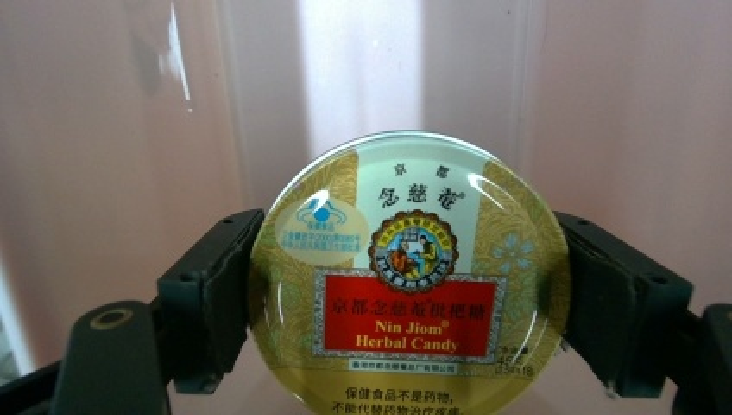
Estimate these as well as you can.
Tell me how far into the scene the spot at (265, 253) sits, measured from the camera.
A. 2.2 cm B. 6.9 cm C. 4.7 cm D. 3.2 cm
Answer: B
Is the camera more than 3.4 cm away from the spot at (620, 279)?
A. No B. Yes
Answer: B
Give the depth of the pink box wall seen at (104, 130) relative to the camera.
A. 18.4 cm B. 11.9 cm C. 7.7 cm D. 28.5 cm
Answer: A
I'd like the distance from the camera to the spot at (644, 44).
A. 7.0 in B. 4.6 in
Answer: A
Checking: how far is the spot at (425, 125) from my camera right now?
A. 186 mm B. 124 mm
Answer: A
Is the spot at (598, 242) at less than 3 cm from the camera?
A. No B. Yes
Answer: A
